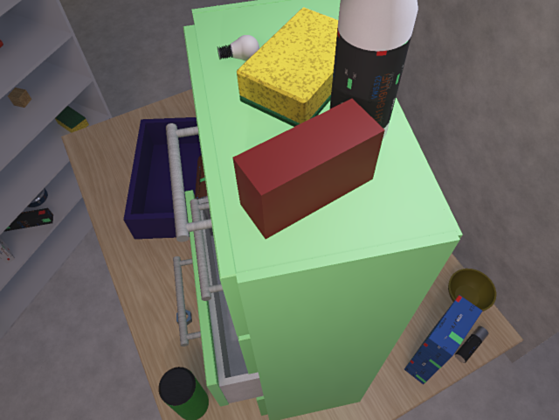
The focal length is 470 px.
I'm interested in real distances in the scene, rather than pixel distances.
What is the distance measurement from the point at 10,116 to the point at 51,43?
0.856 feet

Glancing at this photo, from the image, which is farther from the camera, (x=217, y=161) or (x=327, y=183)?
(x=217, y=161)

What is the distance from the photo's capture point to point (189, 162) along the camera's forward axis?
1046mm

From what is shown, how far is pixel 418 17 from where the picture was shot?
120.7 cm

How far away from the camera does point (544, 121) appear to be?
986 millimetres

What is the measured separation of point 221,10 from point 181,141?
25.01 inches

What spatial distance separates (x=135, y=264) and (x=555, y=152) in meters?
0.904

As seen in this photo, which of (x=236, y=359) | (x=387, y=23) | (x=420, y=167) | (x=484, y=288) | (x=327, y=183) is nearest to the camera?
(x=387, y=23)

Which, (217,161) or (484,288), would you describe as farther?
(484,288)

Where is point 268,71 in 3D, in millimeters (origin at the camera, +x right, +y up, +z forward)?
(-8, 107, 360)

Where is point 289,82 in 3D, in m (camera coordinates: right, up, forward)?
(0.008, 0.096, 0.353)

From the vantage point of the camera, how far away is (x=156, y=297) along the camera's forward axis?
874 millimetres

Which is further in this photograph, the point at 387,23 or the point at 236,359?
the point at 236,359

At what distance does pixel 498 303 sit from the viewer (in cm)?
140.5

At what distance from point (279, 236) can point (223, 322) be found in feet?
1.365

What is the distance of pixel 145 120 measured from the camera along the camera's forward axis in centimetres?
102.1

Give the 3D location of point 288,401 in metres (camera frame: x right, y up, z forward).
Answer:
(0.013, -0.264, 0.643)

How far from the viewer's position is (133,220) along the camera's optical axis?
883mm

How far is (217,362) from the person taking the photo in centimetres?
56.7

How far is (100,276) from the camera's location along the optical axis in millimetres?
1662

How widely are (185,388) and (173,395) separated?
0.75 inches

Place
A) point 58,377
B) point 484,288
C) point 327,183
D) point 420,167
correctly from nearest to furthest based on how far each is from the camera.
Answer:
point 327,183 < point 420,167 < point 484,288 < point 58,377

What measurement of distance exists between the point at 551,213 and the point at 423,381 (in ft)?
1.855
